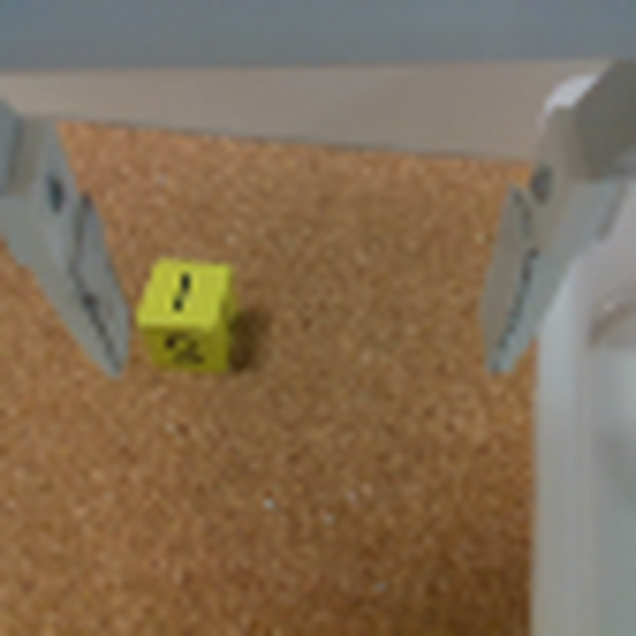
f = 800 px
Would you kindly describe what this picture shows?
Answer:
A small yellow cube with dark markings sits on a brown, cork-like speckled surface between two grey gripper fingers, with a whitish container-like object along the right edge.
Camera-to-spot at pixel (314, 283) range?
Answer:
38.6 centimeters
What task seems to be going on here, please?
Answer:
The gripper seems to be getting ready to pick up a small yellow cube.
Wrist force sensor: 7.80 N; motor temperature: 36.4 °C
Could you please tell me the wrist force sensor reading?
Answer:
7.80 N
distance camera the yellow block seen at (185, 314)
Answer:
33.4 centimeters
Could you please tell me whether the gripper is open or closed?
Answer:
It is open.
